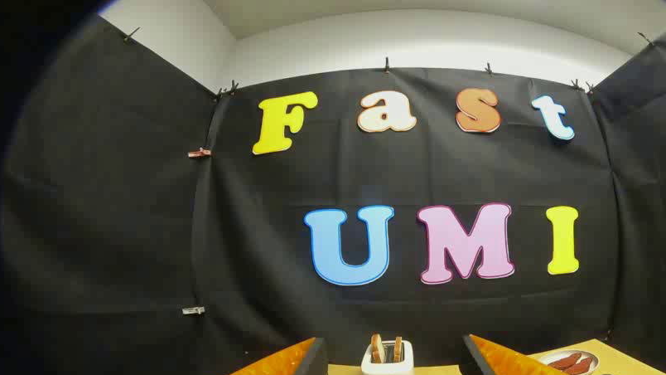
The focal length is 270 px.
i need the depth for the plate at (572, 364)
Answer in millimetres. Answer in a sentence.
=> The image puts the plate at (572, 364) at a depth of 364 millimeters.
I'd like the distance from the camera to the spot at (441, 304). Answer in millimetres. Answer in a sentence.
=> The z-distance from the camera to the spot at (441, 304) is 767 millimeters.
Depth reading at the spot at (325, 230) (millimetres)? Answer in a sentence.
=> The camera is separated from the spot at (325, 230) by 929 millimeters.
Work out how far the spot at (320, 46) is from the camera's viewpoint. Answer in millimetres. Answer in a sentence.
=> The camera is separated from the spot at (320, 46) by 1305 millimeters.
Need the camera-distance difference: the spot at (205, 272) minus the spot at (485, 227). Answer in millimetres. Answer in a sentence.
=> Relative to the camera, the spot at (205, 272) is deeper than the spot at (485, 227) by 134 millimeters.
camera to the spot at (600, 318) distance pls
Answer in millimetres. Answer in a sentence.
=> The camera sees the spot at (600, 318) at a depth of 573 millimeters.
